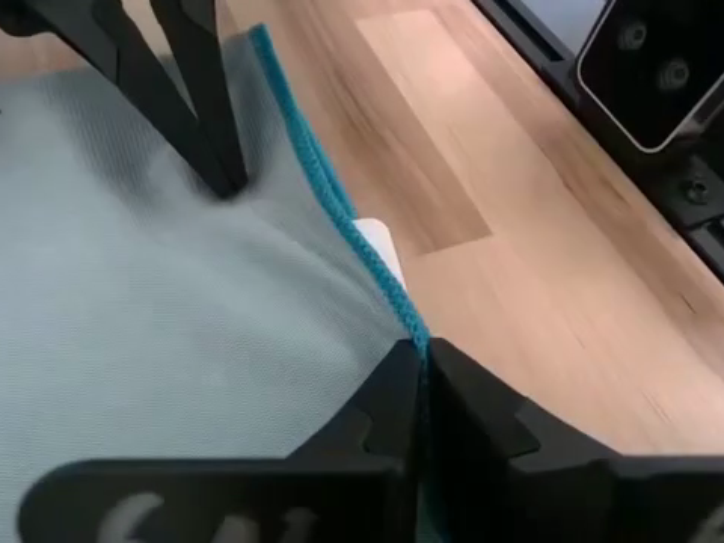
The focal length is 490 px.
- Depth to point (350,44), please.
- 18.2 cm.
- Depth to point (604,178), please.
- 15.4 cm.
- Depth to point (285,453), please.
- 10.0 cm.
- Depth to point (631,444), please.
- 10.8 cm.
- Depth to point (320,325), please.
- 11.6 cm.
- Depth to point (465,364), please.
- 8.9 cm.
